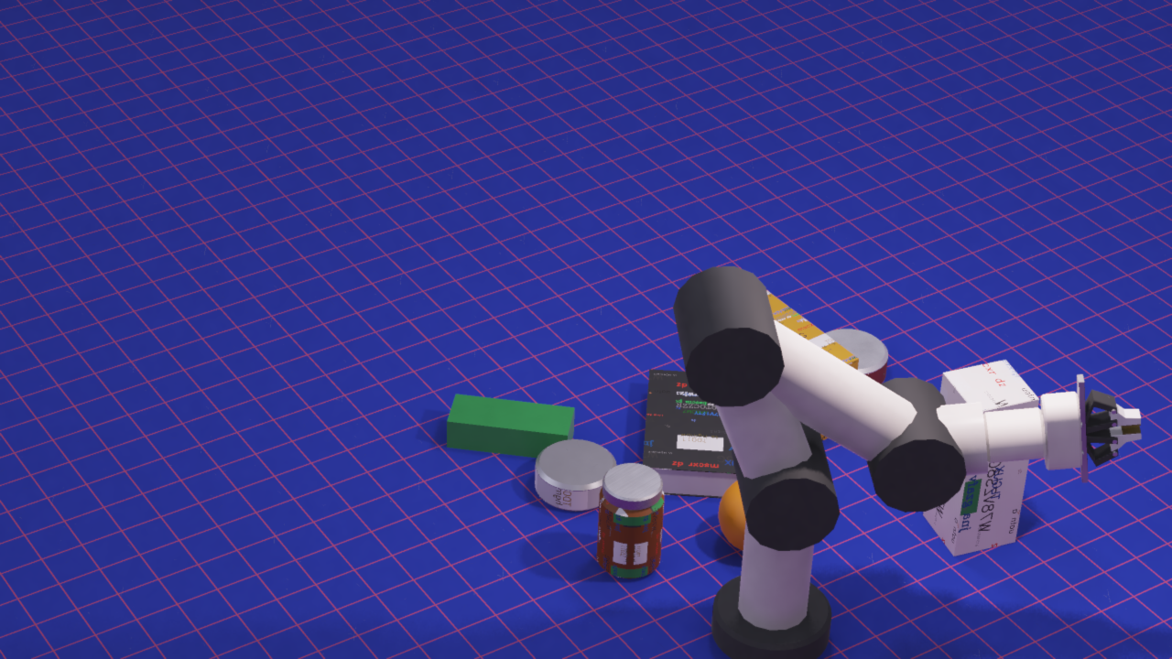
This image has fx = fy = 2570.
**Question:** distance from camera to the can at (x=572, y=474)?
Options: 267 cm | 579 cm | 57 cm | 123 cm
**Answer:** 267 cm

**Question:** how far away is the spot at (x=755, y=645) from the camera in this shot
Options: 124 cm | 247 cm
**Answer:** 247 cm

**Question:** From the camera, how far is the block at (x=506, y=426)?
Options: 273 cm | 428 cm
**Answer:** 273 cm

